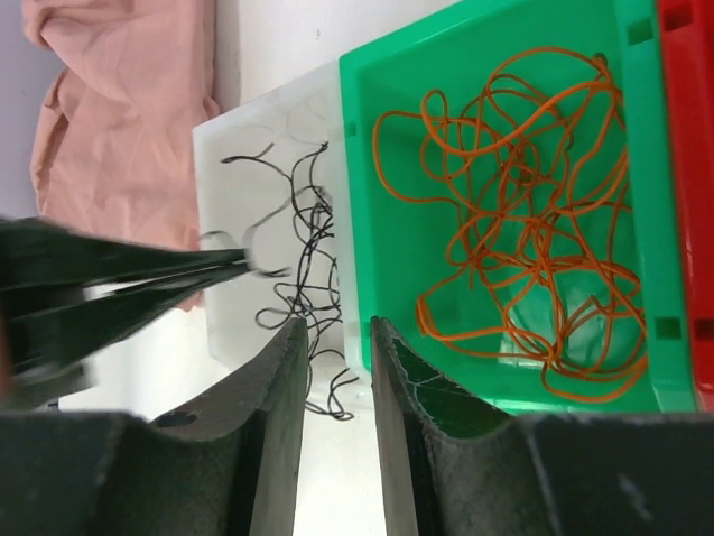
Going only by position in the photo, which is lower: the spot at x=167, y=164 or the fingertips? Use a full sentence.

In the photo, the fingertips appear lower than the spot at x=167, y=164.

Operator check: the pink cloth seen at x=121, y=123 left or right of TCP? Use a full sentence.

The pink cloth seen at x=121, y=123 is positioned to the gripper's left.

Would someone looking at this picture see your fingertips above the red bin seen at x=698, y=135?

No.

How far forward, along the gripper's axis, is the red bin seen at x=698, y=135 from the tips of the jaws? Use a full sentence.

Along the tool axis, the red bin seen at x=698, y=135 sits beyond the tool tip by 3.3 cm.

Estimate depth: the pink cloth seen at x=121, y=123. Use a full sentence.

The depth of the pink cloth seen at x=121, y=123 is 49.4 cm.

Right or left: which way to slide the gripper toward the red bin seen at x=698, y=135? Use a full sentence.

With respect to the fingers, the red bin seen at x=698, y=135 is located on the right.

